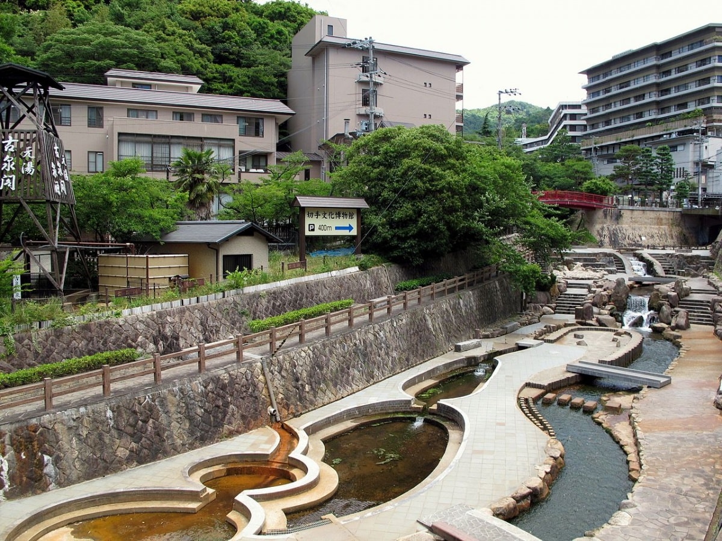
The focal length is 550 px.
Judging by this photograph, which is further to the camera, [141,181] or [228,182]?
[228,182]

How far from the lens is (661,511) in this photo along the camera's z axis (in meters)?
10.8

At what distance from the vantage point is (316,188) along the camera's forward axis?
32.3 meters

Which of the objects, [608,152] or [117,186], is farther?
[608,152]

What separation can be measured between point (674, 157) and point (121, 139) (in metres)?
63.6

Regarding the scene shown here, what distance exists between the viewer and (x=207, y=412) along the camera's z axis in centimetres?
1439

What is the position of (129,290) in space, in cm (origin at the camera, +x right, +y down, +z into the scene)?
(-789, 69, 1859)

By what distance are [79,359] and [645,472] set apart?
14339mm

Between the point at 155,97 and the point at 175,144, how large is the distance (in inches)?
145

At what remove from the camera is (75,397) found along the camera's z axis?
13047 mm

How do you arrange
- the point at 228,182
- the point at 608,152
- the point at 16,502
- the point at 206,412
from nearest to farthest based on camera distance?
the point at 16,502 < the point at 206,412 < the point at 228,182 < the point at 608,152

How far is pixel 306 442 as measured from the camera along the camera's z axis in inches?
561

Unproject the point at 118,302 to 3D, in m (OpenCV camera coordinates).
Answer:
(-8.35, 1.09, 18.80)

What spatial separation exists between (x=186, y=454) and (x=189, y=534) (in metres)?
3.30

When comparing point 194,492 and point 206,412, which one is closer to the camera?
point 194,492

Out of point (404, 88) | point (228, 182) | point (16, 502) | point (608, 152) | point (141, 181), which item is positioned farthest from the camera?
point (608, 152)

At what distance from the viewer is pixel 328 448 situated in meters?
14.9

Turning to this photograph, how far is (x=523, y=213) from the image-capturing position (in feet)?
101

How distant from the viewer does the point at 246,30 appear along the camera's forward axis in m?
57.9

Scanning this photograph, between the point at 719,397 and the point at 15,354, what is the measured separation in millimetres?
20457

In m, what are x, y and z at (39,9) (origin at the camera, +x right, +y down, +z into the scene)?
(-33.73, -27.36, 57.34)

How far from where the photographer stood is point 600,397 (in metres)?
19.7

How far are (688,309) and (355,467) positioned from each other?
2772 cm
